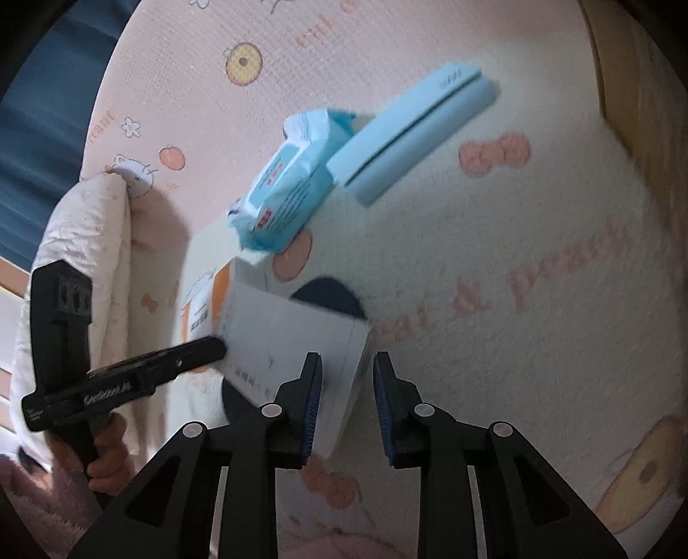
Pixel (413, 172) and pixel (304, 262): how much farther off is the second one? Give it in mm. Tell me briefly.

About 47 mm.

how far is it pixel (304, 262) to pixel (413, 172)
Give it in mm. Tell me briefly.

That's roughly 125 mm.

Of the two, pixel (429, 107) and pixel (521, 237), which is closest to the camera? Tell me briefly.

Pixel (521, 237) is closest.

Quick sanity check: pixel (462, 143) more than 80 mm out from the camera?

Yes

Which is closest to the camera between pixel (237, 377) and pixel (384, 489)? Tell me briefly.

Pixel (384, 489) is nearer.

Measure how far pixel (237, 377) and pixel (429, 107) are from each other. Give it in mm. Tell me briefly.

The distance is about 251 mm.

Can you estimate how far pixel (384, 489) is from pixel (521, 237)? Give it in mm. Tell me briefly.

My estimate is 172 mm.

